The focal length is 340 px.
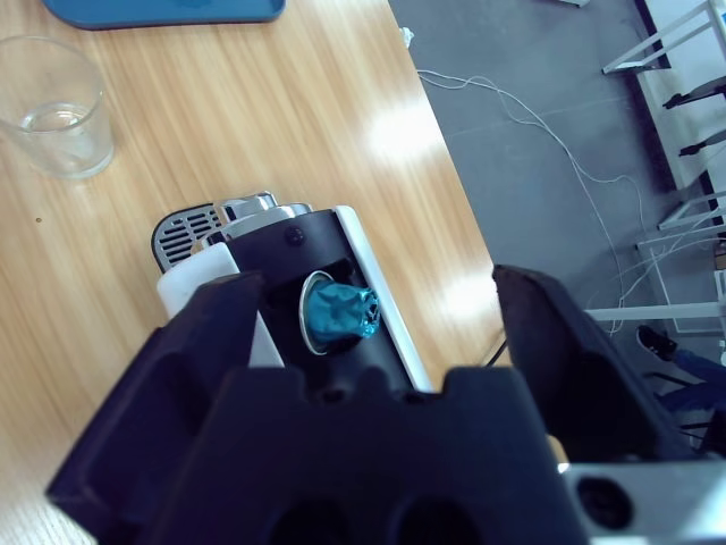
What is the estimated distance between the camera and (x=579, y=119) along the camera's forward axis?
227.6 cm

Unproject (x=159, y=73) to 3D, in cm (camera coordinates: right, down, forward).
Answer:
(-21.1, -21.3, 32.8)

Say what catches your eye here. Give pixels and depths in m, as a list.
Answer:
- blue pod (338,317): 0.136 m

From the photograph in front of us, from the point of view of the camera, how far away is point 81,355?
26.9 cm

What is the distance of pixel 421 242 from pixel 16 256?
0.404m

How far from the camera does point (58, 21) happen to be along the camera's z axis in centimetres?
28.9

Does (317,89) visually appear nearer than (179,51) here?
No

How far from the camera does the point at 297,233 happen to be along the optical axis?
14.0 cm

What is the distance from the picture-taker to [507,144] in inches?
73.10

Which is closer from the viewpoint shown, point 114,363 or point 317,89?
point 114,363

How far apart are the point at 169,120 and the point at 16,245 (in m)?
0.169

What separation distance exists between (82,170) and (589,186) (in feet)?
8.584

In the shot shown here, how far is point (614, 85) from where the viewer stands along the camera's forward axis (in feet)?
8.614

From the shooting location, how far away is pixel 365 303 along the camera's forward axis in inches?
5.48

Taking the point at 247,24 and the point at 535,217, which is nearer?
the point at 247,24

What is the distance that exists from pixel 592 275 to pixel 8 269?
2452 mm

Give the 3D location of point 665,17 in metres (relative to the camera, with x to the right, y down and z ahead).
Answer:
(2.685, -2.492, 2.919)

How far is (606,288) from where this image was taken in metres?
2.127
